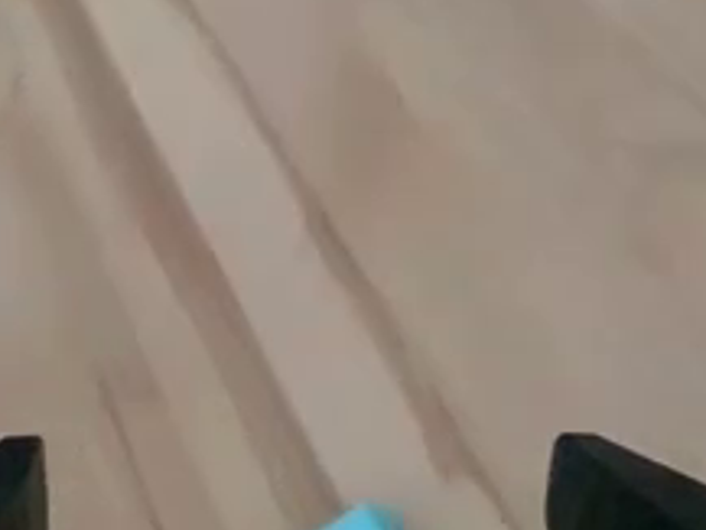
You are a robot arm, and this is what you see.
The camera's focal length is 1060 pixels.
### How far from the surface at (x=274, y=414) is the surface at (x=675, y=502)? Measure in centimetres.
29.6 cm

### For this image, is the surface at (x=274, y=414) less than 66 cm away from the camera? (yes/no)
yes

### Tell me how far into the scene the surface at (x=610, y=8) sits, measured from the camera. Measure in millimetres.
365 mm

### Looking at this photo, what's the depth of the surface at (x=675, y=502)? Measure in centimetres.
9.1 cm

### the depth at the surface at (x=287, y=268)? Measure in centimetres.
39.6 cm

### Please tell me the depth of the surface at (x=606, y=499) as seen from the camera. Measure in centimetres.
9.7 cm

